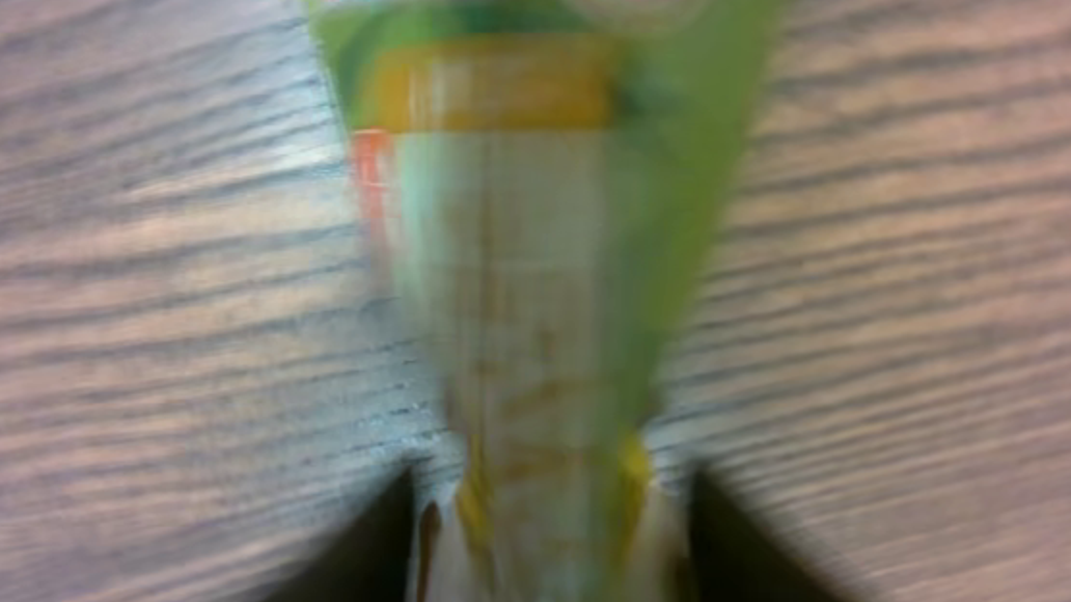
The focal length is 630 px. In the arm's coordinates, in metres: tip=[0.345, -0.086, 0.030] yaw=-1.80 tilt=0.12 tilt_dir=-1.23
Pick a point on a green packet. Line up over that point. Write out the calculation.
Green packet: pixel (545, 41)
Where the gripper would land: (531, 358)
Offset right in the image: about 0.002 m
Offset up in the image: about 0.062 m
Image right, in the arm's axes = (cos(yaw), sin(yaw)) = (cos(-1.80), sin(-1.80)) = (-0.227, -0.974)
Image up, in the arm's axes = (-sin(yaw), cos(yaw)) = (0.974, -0.227)
Move = offset right * image right + offset up * image up = 0.002 * (-0.227, -0.974) + 0.062 * (0.974, -0.227) = (0.060, -0.016) m
Target = tip + move = (0.345, -0.086) + (0.060, -0.016) = (0.405, -0.102) m
Distance to move = sqrt(0.060^2 + (-0.016)^2) = 0.062 m
Lined up to begin with (within 0.02 m)? 0.062 >= 0.02, so no
